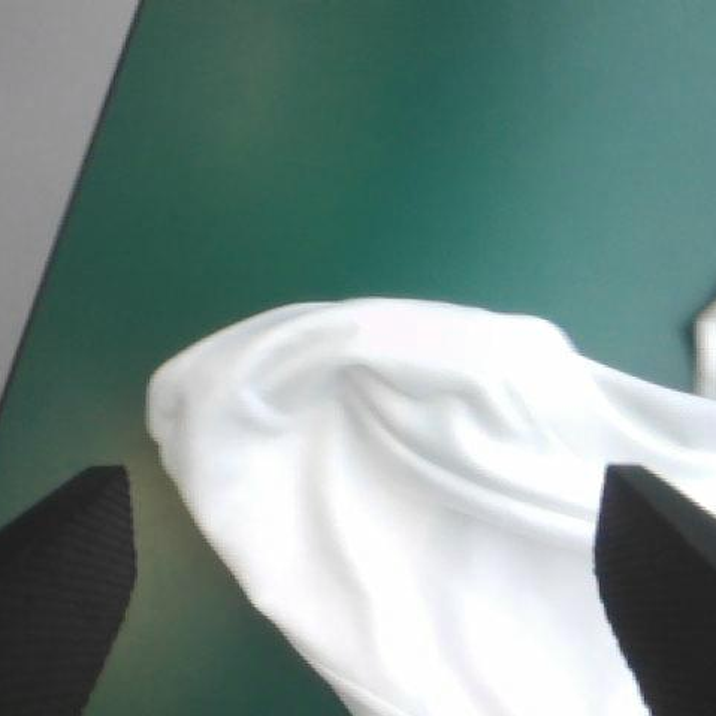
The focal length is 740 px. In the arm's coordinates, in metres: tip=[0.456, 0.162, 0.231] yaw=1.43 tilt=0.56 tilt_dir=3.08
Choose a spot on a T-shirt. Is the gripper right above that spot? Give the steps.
T-shirt: at (398, 480)
Where the gripper would land: (392, 489)
Offset right in the picture ~ 0.002 m
Offset up in the picture ~ 0.003 m
Picture right, in the arm's axes = (cos(yaw), sin(yaw)) = (cos(1.43), sin(1.43)) = (0.140, 0.990)
Picture up, in the arm's axes = (-sin(yaw), cos(yaw)) = (-0.990, 0.140)
Move = offset right * picture right + offset up * picture up = 0.002 * (0.140, 0.990) + 0.003 * (-0.990, 0.140) = (-0.003, 0.002) m
New position = tip + move = (0.456, 0.162) + (-0.003, 0.002) = (0.453, 0.164) m
Length of the move = sqrt((-0.003)**2 + 0.002**2) = 0.004 m
Lined up (within 0.02 m)? 0.004 < 0.02, so yes
